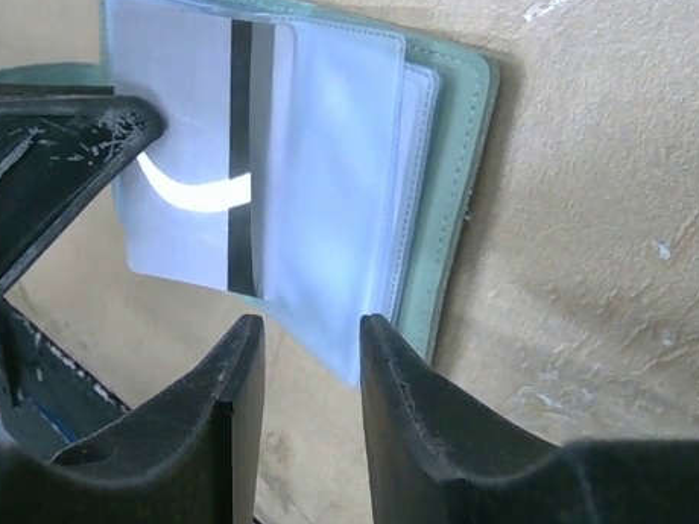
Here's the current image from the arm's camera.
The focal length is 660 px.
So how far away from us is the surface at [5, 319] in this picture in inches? From the viewpoint of this photo, the surface at [5, 319] is 16.6 in away.
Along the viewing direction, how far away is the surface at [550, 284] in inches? Seen from the camera, the surface at [550, 284] lies at a depth of 6.0 in.
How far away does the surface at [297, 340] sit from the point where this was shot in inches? The depth of the surface at [297, 340] is 8.8 in.
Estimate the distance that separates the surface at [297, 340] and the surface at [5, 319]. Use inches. Going straight from the surface at [297, 340] to the surface at [5, 319] covers 11.3 in.
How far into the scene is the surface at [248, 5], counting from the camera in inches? Measured from the camera, the surface at [248, 5] is 7.3 in away.
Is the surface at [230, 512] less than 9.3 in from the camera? Yes.
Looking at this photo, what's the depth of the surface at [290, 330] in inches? The scene depth at the surface at [290, 330] is 8.3 in.
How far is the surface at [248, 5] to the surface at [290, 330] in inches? distance from the surface at [248, 5] to the surface at [290, 330] is roughly 3.9 in
